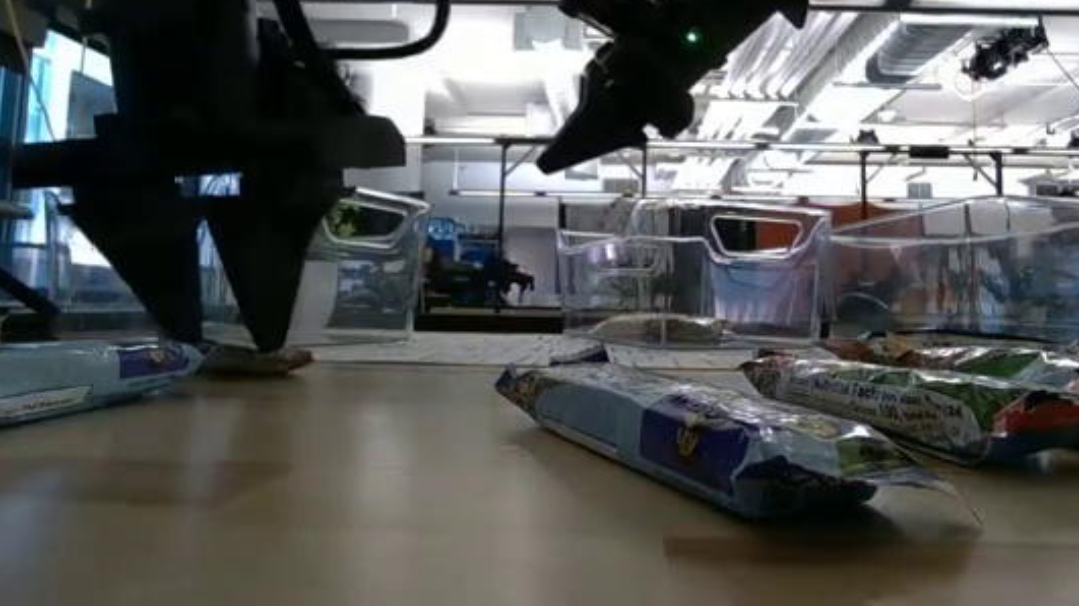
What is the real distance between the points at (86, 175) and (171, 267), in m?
0.052
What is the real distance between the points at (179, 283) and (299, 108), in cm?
13.7
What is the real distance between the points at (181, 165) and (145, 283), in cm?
5.5
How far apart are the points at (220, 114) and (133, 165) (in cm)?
7.2
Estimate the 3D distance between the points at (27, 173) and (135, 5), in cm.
10.4
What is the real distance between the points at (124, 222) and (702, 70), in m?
0.341
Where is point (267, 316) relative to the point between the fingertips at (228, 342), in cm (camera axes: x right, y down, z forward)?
2.8, -1.4, -2.0
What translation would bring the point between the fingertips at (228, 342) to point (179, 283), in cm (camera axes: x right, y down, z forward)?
-2.7, -2.6, 0.7
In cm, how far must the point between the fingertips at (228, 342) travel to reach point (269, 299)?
4.2
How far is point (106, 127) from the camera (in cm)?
27.1
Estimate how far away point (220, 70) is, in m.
0.271
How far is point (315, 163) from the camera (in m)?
0.233
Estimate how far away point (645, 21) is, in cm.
43.7
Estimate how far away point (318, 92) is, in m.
0.321
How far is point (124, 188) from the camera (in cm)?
29.7
